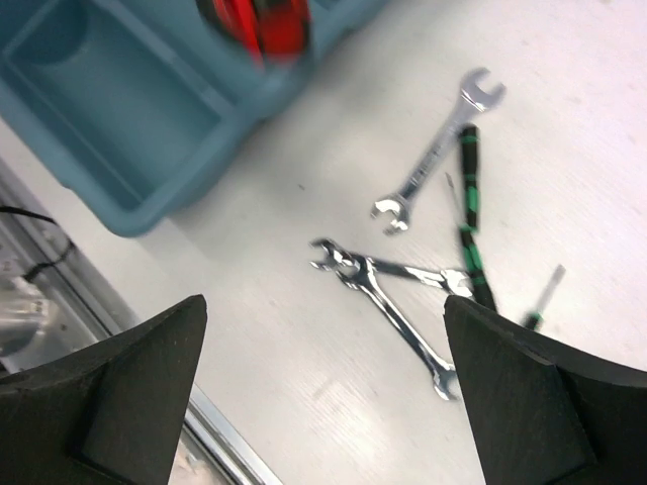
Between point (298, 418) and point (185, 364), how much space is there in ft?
0.847

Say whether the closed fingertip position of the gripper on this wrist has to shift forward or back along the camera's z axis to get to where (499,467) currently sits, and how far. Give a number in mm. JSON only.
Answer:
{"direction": "back", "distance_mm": 45}

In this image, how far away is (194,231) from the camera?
1.302 ft

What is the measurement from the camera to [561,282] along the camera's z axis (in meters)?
0.344

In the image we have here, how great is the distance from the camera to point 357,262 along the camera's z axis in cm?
36.7

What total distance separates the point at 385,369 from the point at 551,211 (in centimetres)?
20.5

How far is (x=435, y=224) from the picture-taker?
36.5cm

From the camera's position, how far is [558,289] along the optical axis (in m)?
0.343

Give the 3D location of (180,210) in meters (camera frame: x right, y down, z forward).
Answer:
(-0.149, -0.035, 0.401)

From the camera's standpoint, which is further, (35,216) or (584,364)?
(35,216)

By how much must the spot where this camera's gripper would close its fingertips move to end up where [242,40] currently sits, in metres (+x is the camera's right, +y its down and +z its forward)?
(-0.041, -0.126, 0.050)

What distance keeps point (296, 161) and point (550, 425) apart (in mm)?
344

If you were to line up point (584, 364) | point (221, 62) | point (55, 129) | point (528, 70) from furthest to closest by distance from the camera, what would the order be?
point (221, 62) → point (528, 70) → point (55, 129) → point (584, 364)

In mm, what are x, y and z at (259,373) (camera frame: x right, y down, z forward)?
(-64, 119, 367)

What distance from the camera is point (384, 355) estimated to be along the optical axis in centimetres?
35.5

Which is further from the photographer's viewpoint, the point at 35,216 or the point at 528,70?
the point at 35,216

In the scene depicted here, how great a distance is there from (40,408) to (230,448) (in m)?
0.338

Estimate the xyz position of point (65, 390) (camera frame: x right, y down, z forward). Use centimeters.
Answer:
(-4.7, 2.6, 7.0)

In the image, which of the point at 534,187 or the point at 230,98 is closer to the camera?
the point at 534,187

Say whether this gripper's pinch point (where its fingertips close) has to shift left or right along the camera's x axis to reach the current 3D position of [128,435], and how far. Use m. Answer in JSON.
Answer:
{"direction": "left", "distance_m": 0.045}

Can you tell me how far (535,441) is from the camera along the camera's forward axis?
0.280 ft

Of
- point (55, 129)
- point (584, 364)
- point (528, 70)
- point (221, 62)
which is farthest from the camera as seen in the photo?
point (221, 62)

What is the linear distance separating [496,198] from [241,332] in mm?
268

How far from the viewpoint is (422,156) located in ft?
1.235

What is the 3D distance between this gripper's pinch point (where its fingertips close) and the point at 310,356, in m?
0.229

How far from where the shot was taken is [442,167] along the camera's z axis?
372 millimetres

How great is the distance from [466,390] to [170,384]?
9.1 cm
